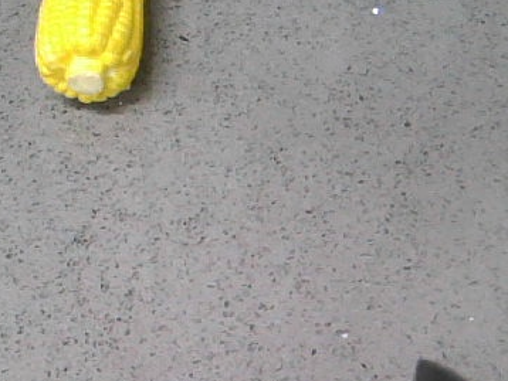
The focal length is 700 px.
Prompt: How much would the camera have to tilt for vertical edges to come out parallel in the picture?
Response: 54 degrees

